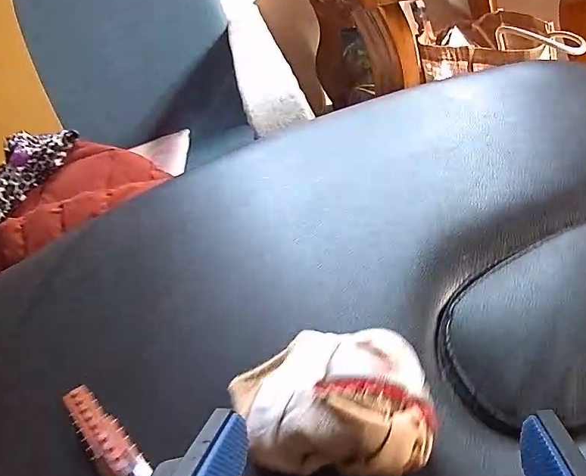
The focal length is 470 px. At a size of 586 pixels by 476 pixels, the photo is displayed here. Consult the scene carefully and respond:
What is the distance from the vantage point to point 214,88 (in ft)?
2.836

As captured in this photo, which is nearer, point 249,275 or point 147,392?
point 147,392

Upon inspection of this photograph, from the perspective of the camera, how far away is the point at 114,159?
59.8 centimetres

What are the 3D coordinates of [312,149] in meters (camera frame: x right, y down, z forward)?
(0.014, -0.070, 0.365)

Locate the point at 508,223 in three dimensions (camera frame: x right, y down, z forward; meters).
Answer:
(0.121, -0.010, 0.246)

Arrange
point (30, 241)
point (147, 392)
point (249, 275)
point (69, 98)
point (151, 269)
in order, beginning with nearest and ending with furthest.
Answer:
point (147, 392) < point (249, 275) < point (151, 269) < point (30, 241) < point (69, 98)

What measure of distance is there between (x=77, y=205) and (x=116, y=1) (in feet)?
1.555

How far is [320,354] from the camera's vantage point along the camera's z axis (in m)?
0.184

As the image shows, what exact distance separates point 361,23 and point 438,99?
401 millimetres

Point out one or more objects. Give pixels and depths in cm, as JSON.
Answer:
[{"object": "red jacket", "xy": [28, 229], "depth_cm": 54.3}, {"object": "brown toothed comb", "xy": [104, 441], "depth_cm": 20.8}, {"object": "balled beige sock", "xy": [335, 403], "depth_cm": 15.8}]

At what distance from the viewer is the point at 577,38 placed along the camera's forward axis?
622 mm

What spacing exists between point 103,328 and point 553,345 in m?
0.279

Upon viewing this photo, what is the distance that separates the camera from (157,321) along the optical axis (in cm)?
28.5

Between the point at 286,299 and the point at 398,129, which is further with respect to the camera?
the point at 398,129

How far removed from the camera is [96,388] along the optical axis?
0.867ft

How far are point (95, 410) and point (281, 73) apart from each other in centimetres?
42.4

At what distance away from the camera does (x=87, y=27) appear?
30.52 inches

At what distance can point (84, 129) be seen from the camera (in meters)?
0.867
